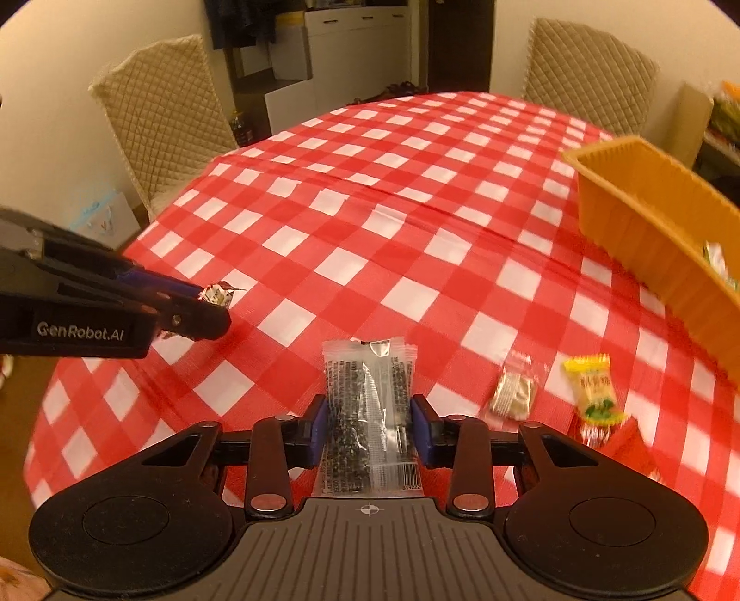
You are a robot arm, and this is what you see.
distance camera point column 547, row 554
No need to be exact. -> 0.04 m
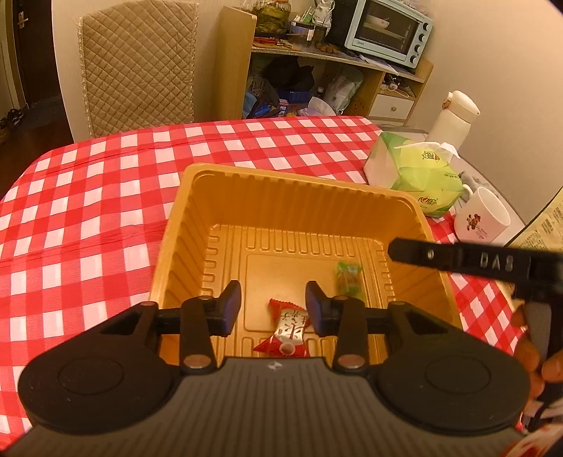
distance camera point column 177, row 281
No need to be exact. -> 0.19 m
